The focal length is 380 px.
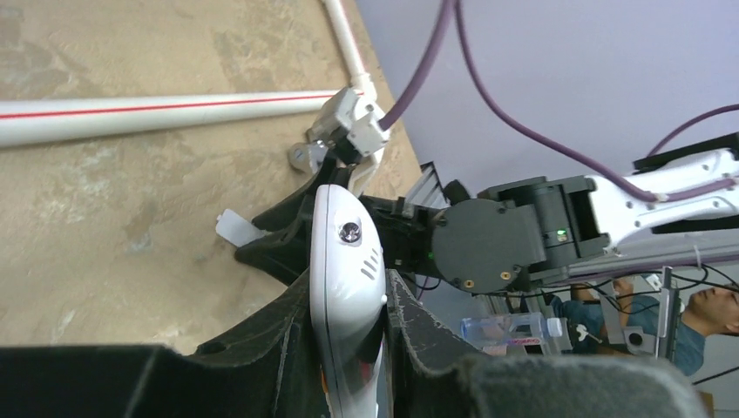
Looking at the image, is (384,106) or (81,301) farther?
(384,106)

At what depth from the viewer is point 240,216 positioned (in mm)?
354

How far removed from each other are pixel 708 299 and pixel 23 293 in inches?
74.75

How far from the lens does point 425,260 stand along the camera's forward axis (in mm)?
282

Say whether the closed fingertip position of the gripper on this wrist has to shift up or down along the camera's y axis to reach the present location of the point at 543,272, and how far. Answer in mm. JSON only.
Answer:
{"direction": "down", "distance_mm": 22}

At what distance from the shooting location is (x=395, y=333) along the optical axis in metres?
0.084

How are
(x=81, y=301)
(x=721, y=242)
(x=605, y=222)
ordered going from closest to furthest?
(x=81, y=301), (x=605, y=222), (x=721, y=242)

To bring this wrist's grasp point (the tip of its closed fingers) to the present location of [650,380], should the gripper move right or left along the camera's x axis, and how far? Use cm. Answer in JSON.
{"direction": "right", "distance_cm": 3.2}

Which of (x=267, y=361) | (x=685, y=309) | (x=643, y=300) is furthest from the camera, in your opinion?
(x=685, y=309)

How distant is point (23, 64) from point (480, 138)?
0.681 m

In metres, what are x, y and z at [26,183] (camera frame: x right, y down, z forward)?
(-0.212, -0.018, 0.225)

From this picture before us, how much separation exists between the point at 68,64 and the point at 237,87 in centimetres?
15.0

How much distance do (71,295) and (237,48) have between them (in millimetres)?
288

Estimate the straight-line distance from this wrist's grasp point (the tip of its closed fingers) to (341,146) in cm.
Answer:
11.2

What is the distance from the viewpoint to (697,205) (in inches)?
12.82

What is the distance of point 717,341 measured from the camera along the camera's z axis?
1444 mm

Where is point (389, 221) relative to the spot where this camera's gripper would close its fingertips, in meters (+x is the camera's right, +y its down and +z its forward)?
(0.019, -0.017, 0.137)

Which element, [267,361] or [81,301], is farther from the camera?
[81,301]

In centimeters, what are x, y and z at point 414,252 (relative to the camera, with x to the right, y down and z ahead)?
(3.0, 3.1, 28.8)

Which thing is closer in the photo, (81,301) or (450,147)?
(81,301)

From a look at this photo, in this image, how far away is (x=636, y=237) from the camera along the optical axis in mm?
737

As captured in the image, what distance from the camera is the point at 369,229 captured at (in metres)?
0.101

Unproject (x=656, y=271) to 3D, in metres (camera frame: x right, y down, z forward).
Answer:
(0.494, 0.104, 0.651)

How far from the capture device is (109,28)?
0.289m

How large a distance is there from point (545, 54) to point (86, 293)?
2.371 ft

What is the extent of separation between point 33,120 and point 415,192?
22.49 inches

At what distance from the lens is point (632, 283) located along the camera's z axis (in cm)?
72.2
